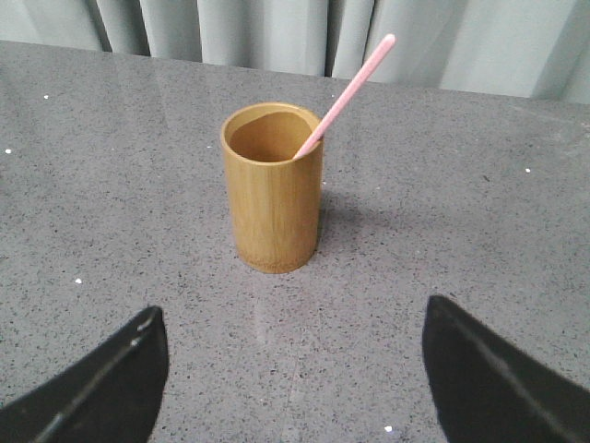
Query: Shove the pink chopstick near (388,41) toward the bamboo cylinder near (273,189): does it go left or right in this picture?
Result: Left.
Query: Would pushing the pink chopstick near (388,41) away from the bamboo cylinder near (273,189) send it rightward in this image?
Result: Yes.
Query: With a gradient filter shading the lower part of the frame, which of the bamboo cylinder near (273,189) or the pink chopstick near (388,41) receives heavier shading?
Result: The bamboo cylinder.
